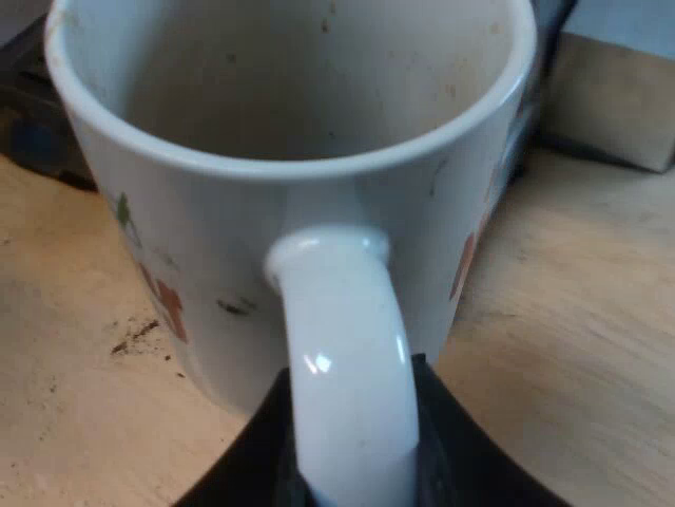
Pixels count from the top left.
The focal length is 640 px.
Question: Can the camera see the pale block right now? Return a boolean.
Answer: True

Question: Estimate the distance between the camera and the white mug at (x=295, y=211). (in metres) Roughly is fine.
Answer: Around 0.10 m.

